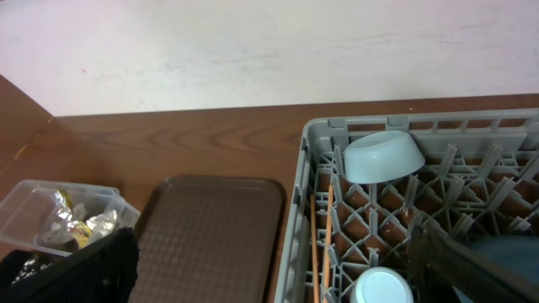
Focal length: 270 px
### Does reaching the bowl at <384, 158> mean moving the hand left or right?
For the bowl at <384, 158>, it's right.

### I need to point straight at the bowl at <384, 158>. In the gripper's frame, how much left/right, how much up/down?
The gripper should go 6.3 in right and 3.8 in down.

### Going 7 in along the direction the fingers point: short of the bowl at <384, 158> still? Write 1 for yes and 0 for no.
1

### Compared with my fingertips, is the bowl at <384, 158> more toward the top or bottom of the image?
The bowl at <384, 158> is nearer the top of the image than the fingertips.

